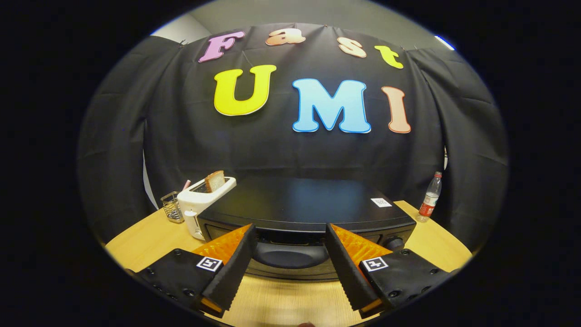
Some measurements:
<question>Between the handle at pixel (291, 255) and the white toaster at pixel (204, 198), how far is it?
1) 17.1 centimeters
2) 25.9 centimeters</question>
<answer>2) 25.9 centimeters</answer>
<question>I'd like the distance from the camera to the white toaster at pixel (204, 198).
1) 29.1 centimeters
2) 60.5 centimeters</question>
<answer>1) 29.1 centimeters</answer>
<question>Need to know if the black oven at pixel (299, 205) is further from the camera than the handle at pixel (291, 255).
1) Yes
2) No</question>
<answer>1) Yes</answer>
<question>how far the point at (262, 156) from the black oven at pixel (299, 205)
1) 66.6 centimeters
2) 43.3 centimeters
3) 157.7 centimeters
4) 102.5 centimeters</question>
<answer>2) 43.3 centimeters</answer>
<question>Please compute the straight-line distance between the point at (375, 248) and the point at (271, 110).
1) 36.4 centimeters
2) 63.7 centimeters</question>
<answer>2) 63.7 centimeters</answer>
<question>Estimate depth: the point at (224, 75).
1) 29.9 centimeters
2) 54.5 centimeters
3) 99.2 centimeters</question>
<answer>2) 54.5 centimeters</answer>
